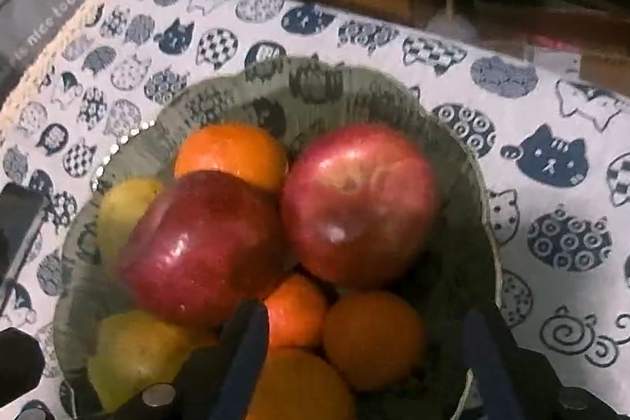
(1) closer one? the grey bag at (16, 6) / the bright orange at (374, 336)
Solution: The bright orange
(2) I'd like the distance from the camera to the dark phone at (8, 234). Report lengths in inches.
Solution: About 11.6in
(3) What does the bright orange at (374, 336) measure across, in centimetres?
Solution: About 4.3cm
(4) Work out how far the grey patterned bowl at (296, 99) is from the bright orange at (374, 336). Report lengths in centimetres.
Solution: About 16.7cm
